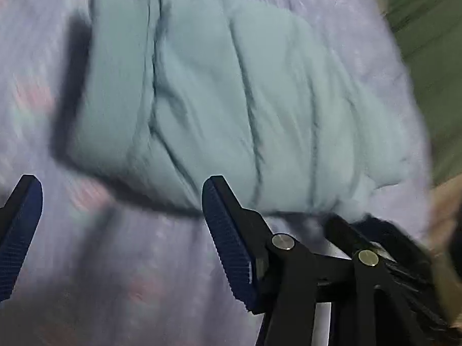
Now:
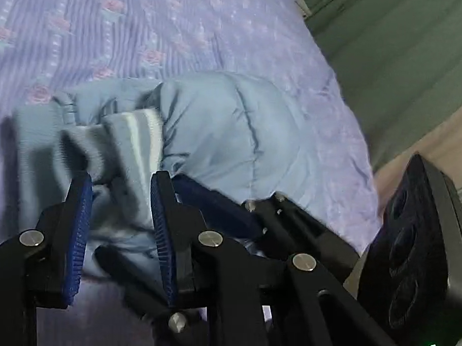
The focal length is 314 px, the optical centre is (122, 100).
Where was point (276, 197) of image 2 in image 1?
moved
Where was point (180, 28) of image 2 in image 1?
out of view
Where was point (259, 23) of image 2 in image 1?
out of view
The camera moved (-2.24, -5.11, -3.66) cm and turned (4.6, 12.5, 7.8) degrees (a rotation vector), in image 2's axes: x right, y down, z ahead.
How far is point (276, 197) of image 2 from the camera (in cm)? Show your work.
In image 1: it moved, so can't triangulate
Depth by eye ~ 16.5 cm
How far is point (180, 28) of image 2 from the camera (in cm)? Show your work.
In image 1: out of view, so can't triangulate
Depth by eye ~ 39.7 cm
